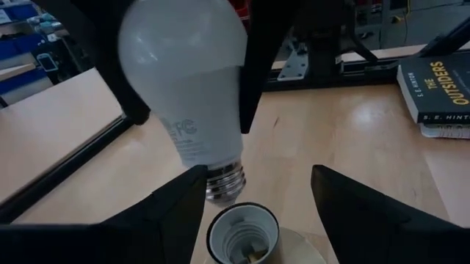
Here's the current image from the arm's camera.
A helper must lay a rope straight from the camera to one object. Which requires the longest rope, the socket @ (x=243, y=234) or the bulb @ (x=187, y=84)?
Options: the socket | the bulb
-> the socket
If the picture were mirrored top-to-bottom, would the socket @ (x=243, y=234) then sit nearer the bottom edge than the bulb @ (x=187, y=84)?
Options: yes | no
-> no
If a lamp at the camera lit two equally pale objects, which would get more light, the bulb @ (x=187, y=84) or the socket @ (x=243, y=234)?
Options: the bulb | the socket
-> the bulb
